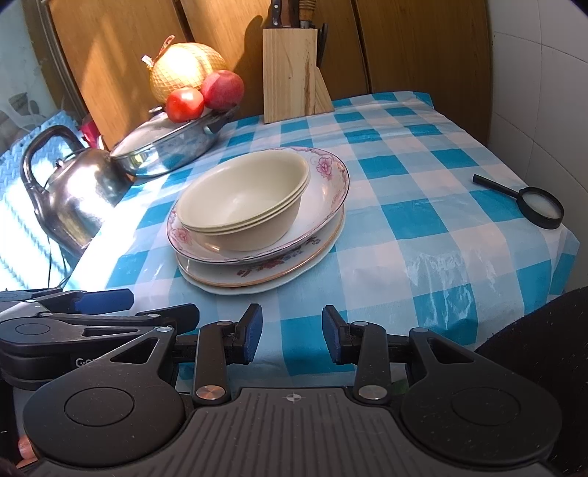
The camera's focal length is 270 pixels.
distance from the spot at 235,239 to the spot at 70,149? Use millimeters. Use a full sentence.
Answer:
A straight line from the spot at 235,239 to the spot at 70,149 would be 613 millimeters long.
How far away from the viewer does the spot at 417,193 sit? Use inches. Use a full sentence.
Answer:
The spot at 417,193 has a depth from the camera of 11.1 inches.
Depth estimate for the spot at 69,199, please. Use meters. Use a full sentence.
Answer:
In camera coordinates, the spot at 69,199 has a depth of 0.410 meters.
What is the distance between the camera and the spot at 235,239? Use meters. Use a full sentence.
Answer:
The z-distance from the camera to the spot at 235,239 is 0.196 meters.
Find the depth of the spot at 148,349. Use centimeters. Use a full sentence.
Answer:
The depth of the spot at 148,349 is 7.7 centimeters.
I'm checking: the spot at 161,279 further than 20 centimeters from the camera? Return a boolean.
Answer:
true
